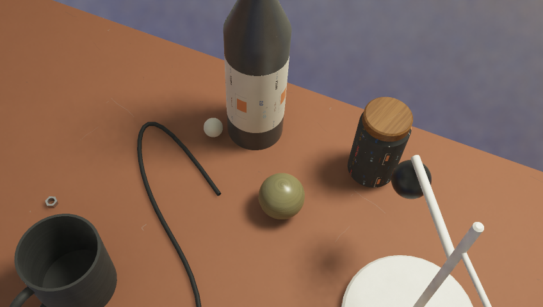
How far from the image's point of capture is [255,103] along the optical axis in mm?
690

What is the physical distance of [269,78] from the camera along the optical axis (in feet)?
2.158

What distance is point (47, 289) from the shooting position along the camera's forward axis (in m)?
0.566

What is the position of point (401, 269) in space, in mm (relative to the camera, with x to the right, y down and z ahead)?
(151, 135, 673)

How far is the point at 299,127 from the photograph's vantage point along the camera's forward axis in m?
0.798

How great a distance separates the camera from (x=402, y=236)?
28.04 inches

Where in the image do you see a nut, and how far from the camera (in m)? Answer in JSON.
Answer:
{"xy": [50, 200], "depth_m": 0.719}

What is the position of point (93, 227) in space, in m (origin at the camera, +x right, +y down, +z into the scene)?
(-0.186, 0.077, 0.605)

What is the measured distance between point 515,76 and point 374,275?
0.481m

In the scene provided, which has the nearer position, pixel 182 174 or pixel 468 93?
pixel 182 174

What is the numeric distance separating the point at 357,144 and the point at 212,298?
24.9 cm

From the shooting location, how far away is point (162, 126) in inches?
30.85

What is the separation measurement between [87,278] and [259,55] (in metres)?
0.291

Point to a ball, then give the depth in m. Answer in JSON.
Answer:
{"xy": [408, 180], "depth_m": 0.563}

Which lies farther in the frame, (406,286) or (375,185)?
(375,185)

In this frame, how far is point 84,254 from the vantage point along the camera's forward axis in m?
0.679

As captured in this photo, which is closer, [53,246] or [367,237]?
[53,246]

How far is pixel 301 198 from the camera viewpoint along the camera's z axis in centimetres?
69.0

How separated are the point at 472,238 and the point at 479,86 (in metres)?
0.602
